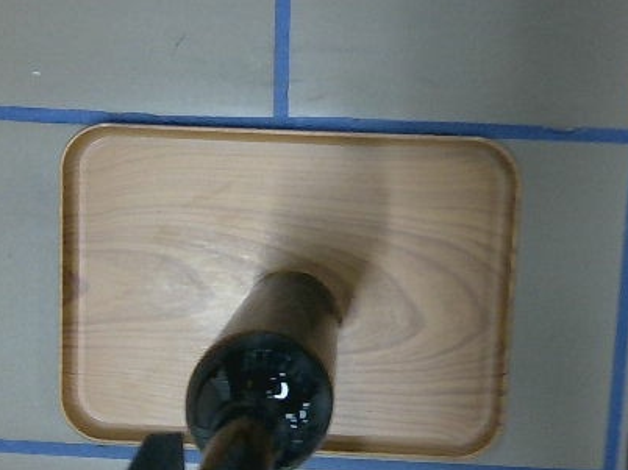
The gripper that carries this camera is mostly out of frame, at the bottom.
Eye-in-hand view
Question: How far forward must the end effector still travel before its fingertips draw even with the tray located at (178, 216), in centimeters?
Answer: 34.3

Question: What's the spacing between the jaw tips and the bottle, in centimeters?
Answer: 18.0

Question: Must the jaws be moved left so they line up with the tray? Write 1 for yes and 0 for no.
Answer: 1

Question: As viewed from the wrist camera, by how much is the tray above or below the gripper's line, in centimeters? Count down as positive.
Answer: -0.2

